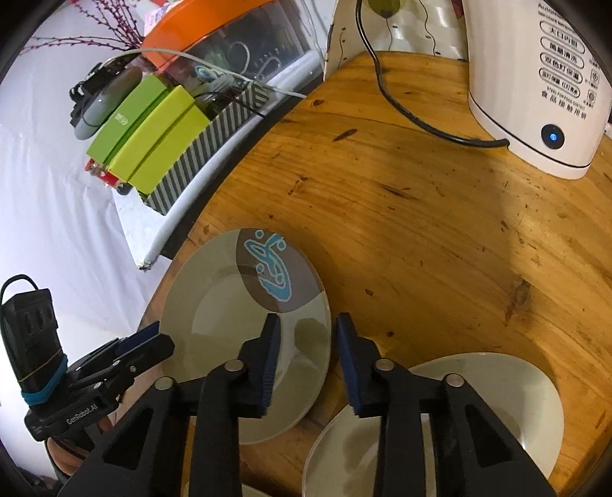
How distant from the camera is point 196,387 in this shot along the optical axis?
0.225 ft

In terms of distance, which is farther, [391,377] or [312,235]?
[312,235]

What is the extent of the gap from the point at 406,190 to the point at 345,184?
0.151 ft

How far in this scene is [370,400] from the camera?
6.3 cm

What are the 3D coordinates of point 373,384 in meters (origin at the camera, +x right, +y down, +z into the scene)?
(0.023, 0.042, 0.069)

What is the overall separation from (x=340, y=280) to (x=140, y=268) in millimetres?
279

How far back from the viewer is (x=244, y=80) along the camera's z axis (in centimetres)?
27.8

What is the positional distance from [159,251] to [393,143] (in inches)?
12.01

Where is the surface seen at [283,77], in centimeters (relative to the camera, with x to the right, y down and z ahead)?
(-3.7, -30.3, 30.2)

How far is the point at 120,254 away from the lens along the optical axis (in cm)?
80.0

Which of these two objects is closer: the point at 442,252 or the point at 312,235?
the point at 442,252

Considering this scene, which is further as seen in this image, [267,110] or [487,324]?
[267,110]

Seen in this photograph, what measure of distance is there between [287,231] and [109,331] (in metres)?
1.319

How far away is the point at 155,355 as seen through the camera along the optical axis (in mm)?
140

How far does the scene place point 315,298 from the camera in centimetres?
12.4

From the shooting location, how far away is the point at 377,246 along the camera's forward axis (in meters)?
0.141

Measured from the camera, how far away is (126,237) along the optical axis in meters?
0.323
